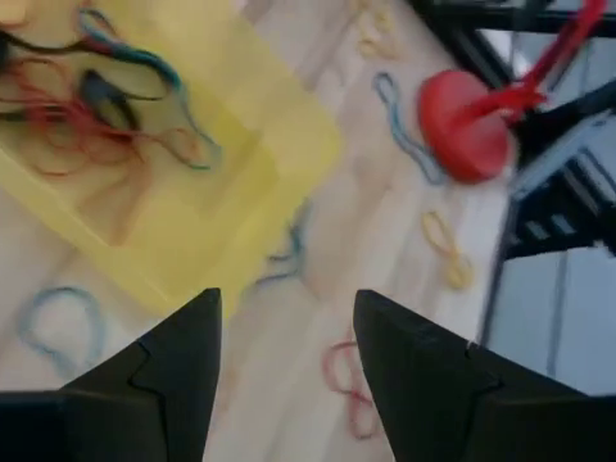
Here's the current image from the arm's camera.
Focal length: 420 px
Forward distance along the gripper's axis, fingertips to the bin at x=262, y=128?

approximately 27.1 cm

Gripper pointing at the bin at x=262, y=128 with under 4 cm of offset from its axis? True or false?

true

